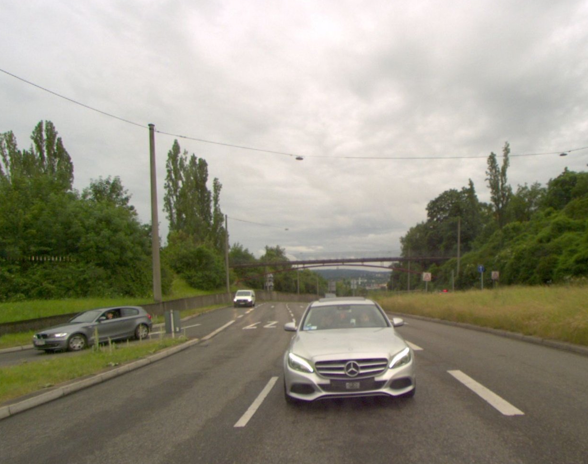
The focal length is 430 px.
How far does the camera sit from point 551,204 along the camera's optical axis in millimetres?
64818

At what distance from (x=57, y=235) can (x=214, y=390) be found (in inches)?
1015

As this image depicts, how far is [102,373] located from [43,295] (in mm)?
22445

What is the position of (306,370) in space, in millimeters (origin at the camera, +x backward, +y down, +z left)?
(-5338, 1767, -178)

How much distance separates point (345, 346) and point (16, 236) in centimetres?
2897

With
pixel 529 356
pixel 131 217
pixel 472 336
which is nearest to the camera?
pixel 529 356

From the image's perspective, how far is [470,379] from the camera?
23.3 feet

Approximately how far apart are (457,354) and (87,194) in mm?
37019

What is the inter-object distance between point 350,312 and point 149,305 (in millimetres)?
20915

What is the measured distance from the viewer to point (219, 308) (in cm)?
4124

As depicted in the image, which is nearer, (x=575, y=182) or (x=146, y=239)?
(x=146, y=239)

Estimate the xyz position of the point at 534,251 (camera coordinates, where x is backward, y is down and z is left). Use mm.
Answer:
(-42959, 2023, -25666)

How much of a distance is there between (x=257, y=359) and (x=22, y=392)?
4.90m

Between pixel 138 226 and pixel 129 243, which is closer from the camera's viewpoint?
pixel 129 243

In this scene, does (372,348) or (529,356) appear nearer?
(372,348)

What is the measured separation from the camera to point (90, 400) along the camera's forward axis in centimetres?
759

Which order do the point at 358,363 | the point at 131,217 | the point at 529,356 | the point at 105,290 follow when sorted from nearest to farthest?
1. the point at 358,363
2. the point at 529,356
3. the point at 105,290
4. the point at 131,217

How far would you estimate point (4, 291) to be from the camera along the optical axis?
2768 centimetres

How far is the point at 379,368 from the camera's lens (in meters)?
5.18

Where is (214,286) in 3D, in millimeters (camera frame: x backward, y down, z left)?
(-52718, 6731, 8927)

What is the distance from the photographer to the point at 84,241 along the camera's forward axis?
2975 centimetres

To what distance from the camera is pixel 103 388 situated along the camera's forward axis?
849cm

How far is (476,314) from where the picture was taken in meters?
14.9
